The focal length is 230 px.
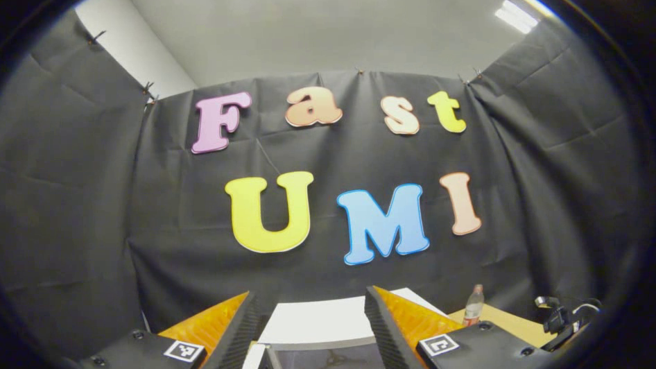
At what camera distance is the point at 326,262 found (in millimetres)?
766

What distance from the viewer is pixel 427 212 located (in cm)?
86.8

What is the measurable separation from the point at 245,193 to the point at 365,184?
47.8cm

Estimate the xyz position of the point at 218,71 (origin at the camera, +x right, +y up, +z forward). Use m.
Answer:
(-1.231, 1.535, 2.050)

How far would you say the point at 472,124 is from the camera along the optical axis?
41.46 inches

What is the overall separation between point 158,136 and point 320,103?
0.836m

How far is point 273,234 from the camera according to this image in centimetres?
77.4

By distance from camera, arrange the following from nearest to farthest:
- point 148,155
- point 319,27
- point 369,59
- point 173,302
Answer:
1. point 173,302
2. point 148,155
3. point 319,27
4. point 369,59

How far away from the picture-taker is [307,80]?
3.430ft

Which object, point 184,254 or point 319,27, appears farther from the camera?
point 319,27

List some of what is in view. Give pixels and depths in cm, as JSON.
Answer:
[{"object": "bottle", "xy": [473, 306], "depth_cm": 52.2}, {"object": "microwave", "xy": [315, 320], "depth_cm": 47.1}]

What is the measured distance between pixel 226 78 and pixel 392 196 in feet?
8.196

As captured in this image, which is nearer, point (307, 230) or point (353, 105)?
point (307, 230)

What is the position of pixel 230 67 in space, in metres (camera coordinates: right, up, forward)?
(-1.075, 1.551, 2.044)

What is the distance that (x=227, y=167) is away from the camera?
85.4cm

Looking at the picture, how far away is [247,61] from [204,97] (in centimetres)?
149.1

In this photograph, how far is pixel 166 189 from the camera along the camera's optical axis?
0.769 m

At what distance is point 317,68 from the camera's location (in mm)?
2240
